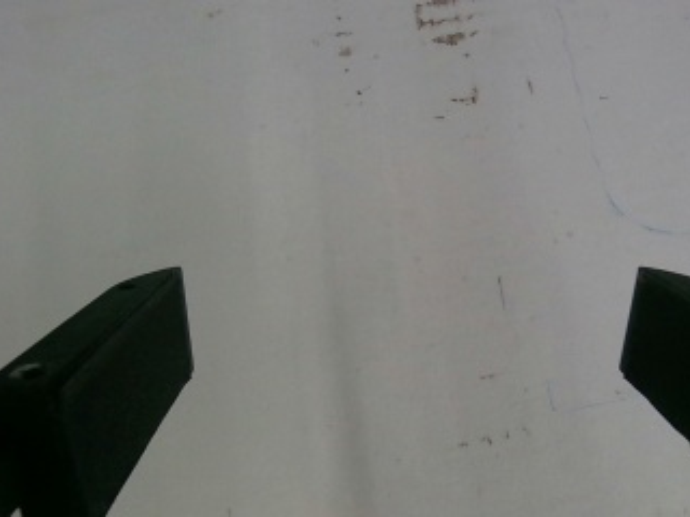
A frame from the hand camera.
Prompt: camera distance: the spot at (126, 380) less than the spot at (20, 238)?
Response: yep

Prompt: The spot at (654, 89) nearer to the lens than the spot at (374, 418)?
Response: nope

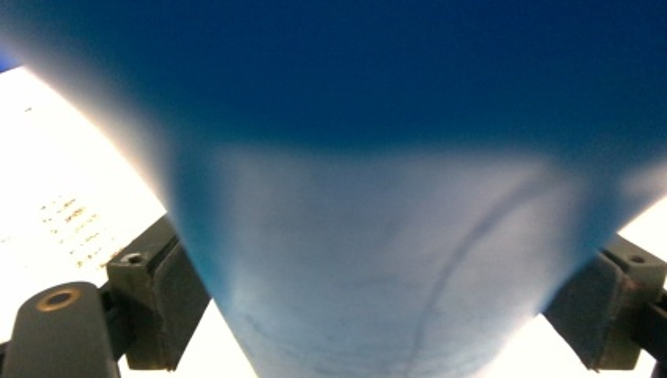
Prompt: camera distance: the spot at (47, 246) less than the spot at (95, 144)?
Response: yep

